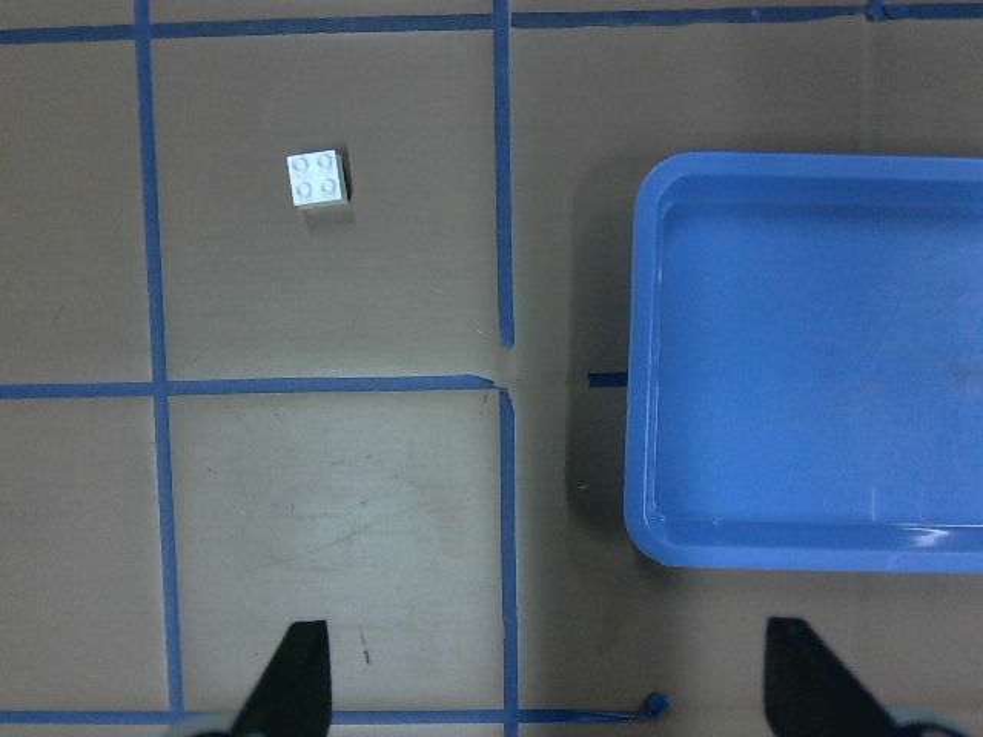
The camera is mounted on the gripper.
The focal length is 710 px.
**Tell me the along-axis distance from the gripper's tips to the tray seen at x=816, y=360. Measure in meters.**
0.324 m.

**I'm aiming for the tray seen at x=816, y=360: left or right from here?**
Right.

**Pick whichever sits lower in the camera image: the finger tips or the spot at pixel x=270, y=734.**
The spot at pixel x=270, y=734.

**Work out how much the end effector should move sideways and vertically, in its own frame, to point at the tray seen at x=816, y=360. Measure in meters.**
Right 0.204 m / up 0.031 m.

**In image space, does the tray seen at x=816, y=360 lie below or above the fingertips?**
Above.

